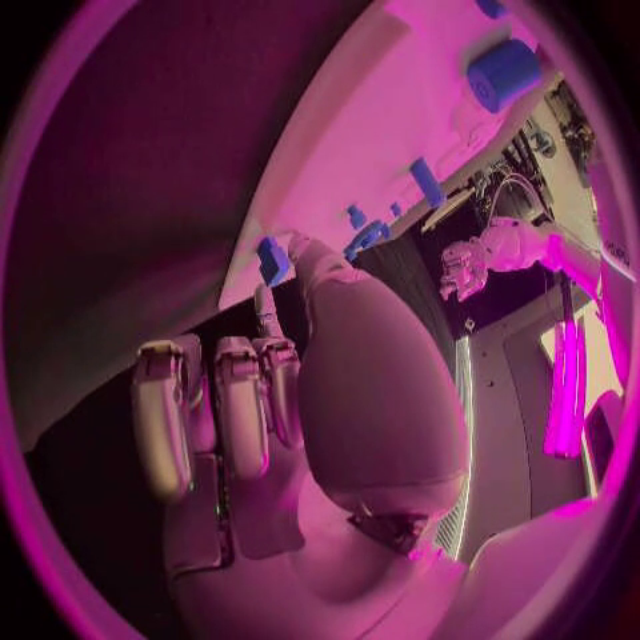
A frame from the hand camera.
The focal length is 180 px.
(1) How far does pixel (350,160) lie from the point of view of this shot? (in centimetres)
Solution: 8.0 centimetres
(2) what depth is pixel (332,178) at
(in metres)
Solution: 0.087 metres
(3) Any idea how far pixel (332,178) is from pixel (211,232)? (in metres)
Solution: 0.073 metres
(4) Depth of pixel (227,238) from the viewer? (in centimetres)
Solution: 10.2 centimetres
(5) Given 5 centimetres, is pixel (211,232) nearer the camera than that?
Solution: nope
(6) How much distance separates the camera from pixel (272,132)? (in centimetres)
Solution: 6.2 centimetres
